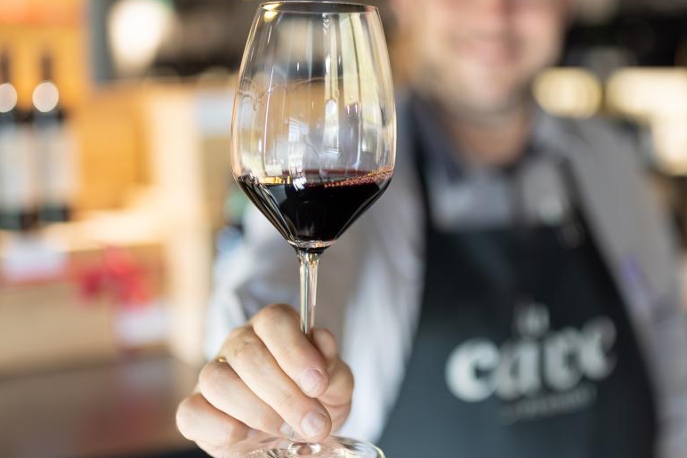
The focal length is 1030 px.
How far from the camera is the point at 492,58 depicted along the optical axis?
1.57 meters

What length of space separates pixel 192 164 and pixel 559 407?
3.46 ft

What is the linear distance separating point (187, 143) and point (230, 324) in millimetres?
1334

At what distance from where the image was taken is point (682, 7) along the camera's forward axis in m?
6.46

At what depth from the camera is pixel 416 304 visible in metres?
1.47

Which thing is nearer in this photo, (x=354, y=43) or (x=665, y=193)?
(x=354, y=43)

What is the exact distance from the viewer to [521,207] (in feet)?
5.27

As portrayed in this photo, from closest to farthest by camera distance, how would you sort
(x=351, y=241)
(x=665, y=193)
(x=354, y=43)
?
(x=354, y=43) → (x=351, y=241) → (x=665, y=193)

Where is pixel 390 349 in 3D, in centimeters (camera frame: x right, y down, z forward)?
(7, 17, 145)

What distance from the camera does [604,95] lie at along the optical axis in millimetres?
7112

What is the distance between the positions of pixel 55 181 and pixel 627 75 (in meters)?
5.42

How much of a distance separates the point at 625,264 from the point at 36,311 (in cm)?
119

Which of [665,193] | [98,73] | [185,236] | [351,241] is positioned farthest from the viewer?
[98,73]

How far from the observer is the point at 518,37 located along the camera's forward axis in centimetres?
158

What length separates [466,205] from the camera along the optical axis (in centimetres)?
160

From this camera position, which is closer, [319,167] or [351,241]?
[319,167]

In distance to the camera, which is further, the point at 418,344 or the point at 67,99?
the point at 67,99

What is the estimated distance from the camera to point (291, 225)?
0.70m

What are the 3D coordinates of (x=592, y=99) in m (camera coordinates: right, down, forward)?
(1.76, -0.92, 7.27)

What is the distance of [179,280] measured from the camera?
228 cm

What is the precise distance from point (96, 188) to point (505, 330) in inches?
52.3

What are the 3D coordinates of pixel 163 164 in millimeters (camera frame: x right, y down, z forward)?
(-414, -147, 2380)

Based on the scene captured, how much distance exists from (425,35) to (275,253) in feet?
2.00
